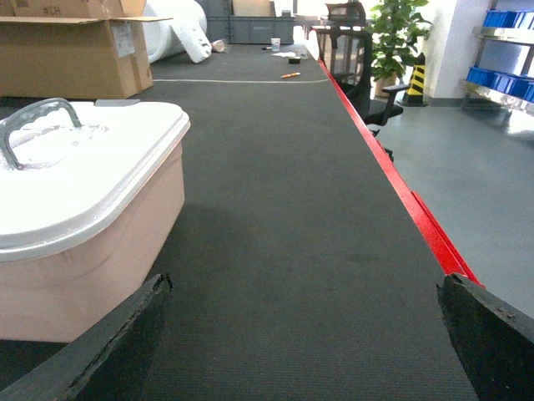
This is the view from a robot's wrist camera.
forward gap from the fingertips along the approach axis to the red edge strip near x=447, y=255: 11 inches
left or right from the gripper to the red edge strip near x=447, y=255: right
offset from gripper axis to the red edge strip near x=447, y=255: right: 9 inches; down: 8 inches
